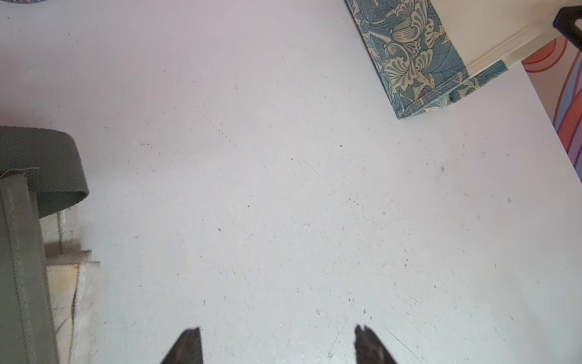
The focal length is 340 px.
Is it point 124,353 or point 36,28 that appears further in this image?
point 36,28

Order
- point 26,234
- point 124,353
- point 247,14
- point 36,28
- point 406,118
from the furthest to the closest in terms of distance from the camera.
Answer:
point 406,118
point 247,14
point 36,28
point 124,353
point 26,234

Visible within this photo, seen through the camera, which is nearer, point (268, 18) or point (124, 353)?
point (124, 353)

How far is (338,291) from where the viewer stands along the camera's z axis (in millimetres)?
356

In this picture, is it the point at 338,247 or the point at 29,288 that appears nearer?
the point at 29,288

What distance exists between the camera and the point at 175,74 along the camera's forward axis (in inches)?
13.21

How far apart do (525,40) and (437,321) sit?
0.961 feet

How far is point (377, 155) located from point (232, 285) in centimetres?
22.8

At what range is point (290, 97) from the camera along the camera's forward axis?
39.2 centimetres

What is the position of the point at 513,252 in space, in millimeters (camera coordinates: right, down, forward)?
(301, 88, 486)

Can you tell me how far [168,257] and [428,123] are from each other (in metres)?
0.378

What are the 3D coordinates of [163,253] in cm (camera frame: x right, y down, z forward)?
(-10.9, 5.7, 29.2)

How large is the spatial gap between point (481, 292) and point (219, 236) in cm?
33.5

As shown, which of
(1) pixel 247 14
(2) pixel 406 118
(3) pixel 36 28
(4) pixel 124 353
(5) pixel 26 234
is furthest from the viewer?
(2) pixel 406 118

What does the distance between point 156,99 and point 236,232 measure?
5.66 inches

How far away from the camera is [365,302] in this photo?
366 mm

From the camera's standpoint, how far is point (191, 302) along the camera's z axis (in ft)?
0.959

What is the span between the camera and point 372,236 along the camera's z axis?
39.1cm

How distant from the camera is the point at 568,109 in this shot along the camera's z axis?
2.169ft

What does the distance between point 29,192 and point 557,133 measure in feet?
2.759

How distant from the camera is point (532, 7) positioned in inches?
12.96

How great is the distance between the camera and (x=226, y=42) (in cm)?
37.3

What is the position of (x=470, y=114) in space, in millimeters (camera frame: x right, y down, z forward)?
(275, -98, 530)
